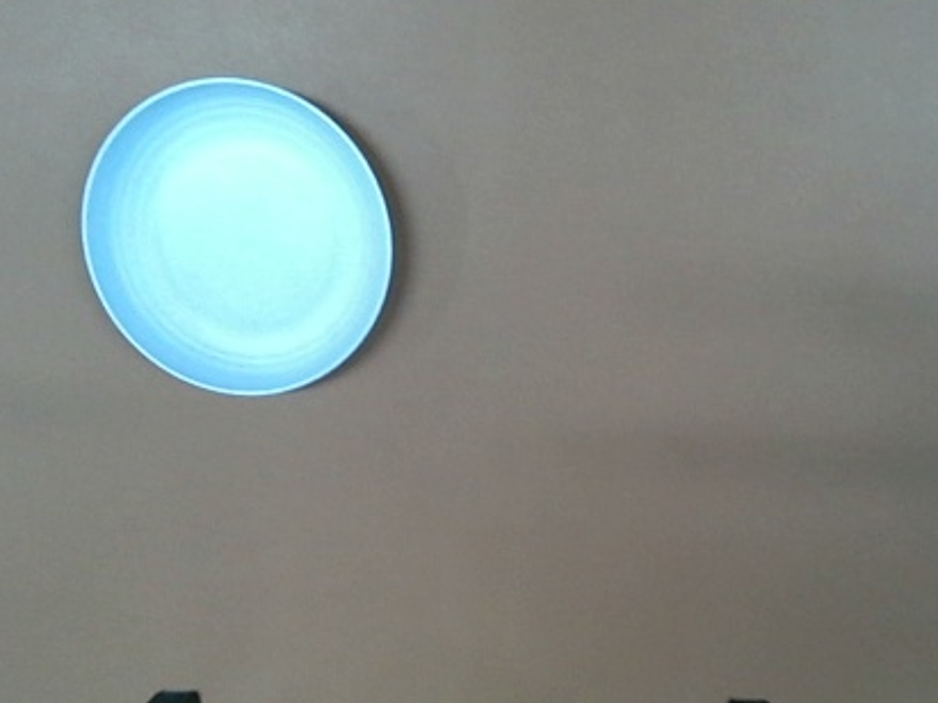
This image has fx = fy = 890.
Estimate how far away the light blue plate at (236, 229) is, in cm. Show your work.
True size ≈ 19.8 cm
Opposite edges: (237, 81), (237, 393)
Apparent size = 393 − 81 = 312 px
Distance = focal length × true size ÷ apparent size = 890 × 19.8 ÷ 312 = 56.5 cm
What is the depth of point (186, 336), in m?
0.591
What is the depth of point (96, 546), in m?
0.654
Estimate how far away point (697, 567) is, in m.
0.639
